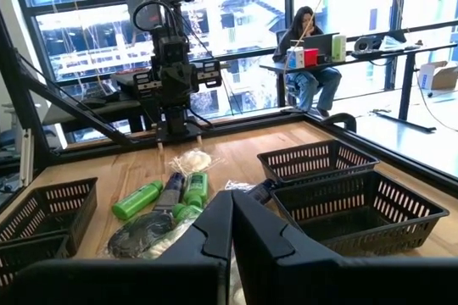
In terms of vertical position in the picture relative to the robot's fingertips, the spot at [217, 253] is further down.
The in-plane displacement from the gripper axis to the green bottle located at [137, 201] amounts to 5.0 inches to the left and 7.1 inches down.
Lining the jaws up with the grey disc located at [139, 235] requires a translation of 4.2 inches to the left and 7.4 inches down.
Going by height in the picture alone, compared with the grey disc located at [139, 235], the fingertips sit higher.
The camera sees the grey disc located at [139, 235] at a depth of 15.1 inches.
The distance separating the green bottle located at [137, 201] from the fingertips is 14.7 inches.
